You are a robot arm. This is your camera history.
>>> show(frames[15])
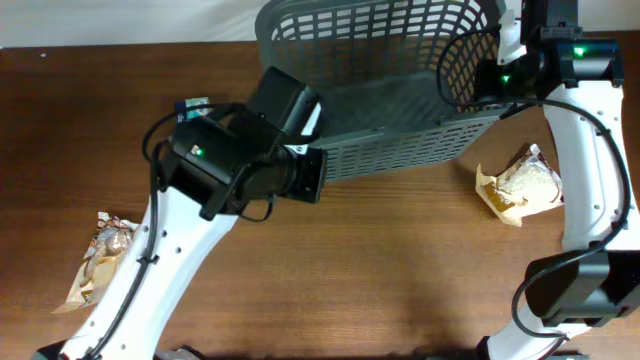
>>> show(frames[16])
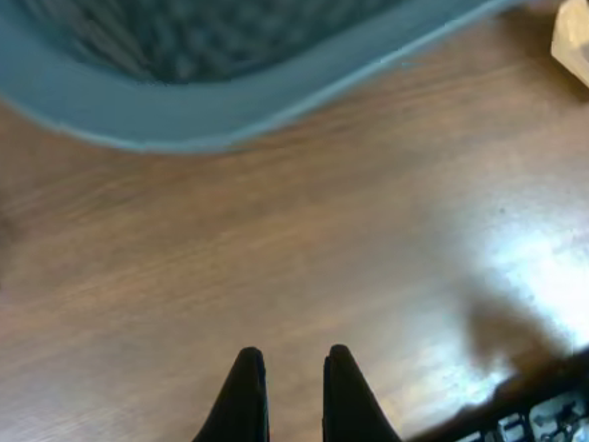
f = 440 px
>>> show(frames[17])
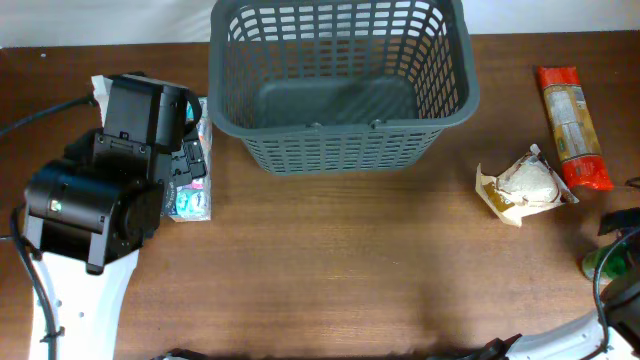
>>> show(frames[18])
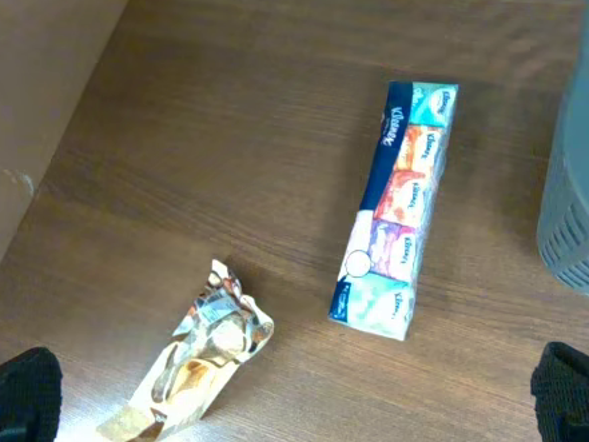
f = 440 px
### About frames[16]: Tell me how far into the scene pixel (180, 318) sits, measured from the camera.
around 15.5 in

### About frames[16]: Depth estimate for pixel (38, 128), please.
around 14.7 in

